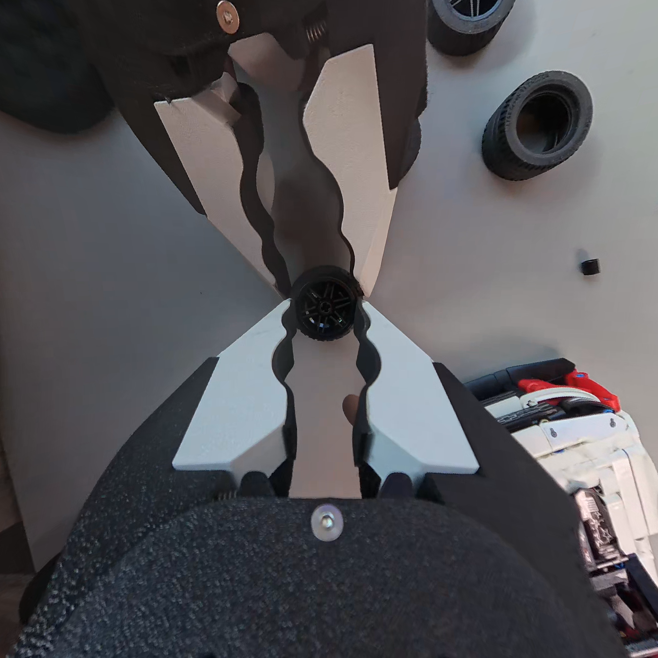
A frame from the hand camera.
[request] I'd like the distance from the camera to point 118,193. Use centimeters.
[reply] 16.9 cm
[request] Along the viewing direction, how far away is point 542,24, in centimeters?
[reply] 14.6 cm
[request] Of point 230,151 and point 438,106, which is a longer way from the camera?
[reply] Point 438,106
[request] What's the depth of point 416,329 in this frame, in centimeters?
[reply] 17.8 cm
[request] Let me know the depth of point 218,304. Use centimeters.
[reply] 18.0 cm
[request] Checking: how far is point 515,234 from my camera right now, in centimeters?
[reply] 16.6 cm
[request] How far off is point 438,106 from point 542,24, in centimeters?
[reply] 6.3 cm
